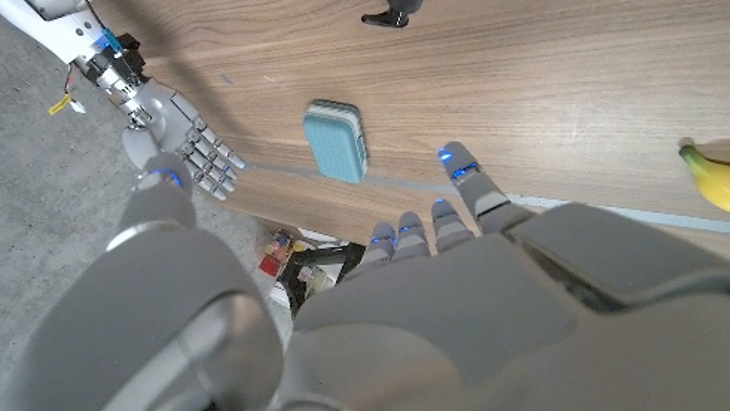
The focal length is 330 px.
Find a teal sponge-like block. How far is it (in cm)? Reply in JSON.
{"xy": [332, 118], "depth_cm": 43.8}
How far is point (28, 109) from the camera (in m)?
0.721
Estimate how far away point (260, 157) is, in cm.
69.5
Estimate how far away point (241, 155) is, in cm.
73.2
